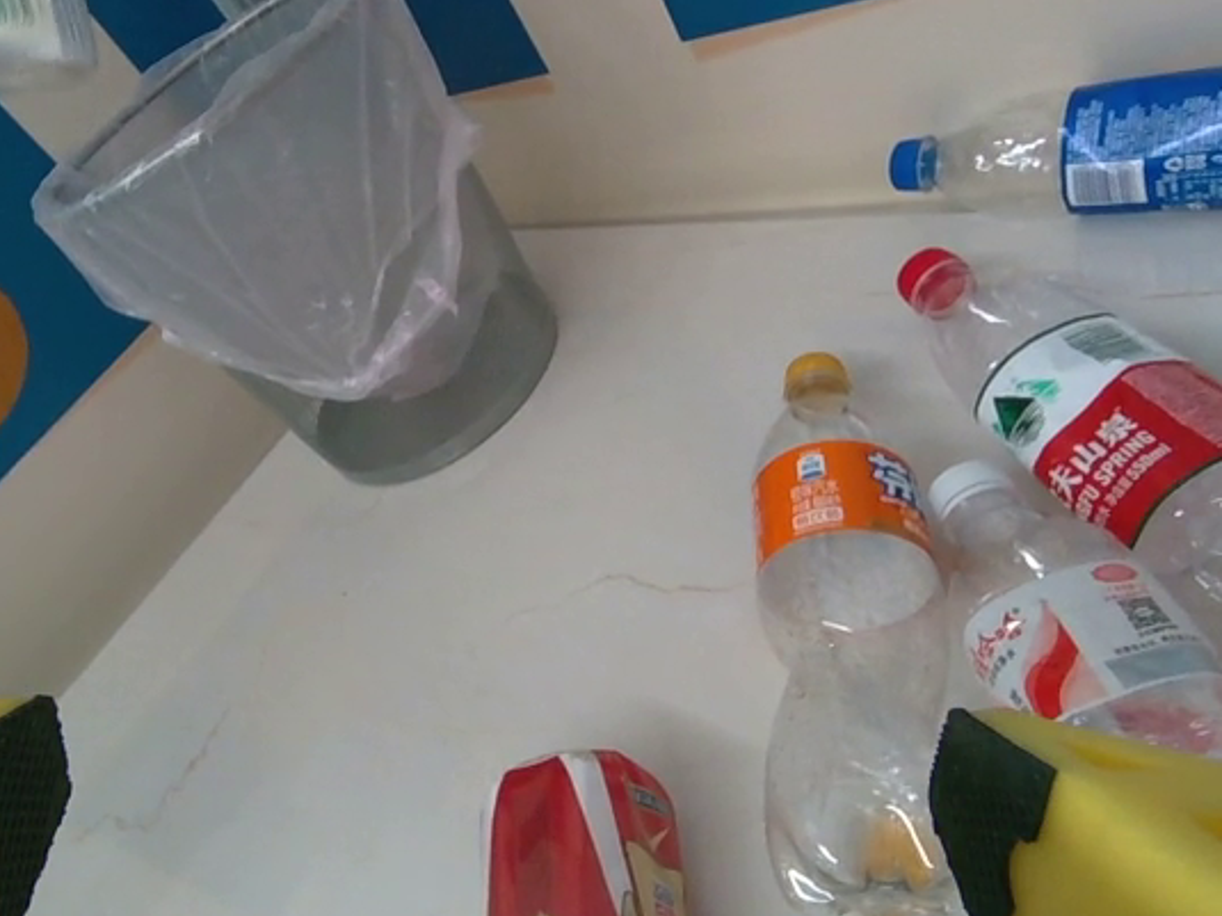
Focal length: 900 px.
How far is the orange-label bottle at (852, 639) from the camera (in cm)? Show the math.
True size ~ 6.5 cm
Endpoints: (770, 643), (944, 636)
Apparent size = sqrt((944 - 770)**2 + (643 - 636)**2) = 174 px
Distance from the camera = focal length * true size / apparent size = 900 * 6.5 / 174 = 33.6 cm
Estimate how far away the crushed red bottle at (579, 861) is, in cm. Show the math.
True size ~ 7.4 cm
Endpoints: (487, 861), (681, 861)
Apparent size = 681 - 487 = 194 px
Distance from the camera = focal length * true size / apparent size = 900 * 7.4 / 194 = 34.3 cm
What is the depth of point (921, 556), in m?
0.342
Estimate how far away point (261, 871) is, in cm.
47.5
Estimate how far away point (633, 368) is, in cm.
59.8
